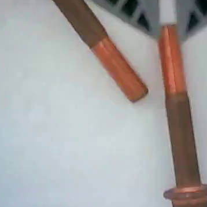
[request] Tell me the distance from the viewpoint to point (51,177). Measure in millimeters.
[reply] 226 mm
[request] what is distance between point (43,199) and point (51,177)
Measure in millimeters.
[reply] 20 mm
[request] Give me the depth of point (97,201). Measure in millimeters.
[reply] 228 mm
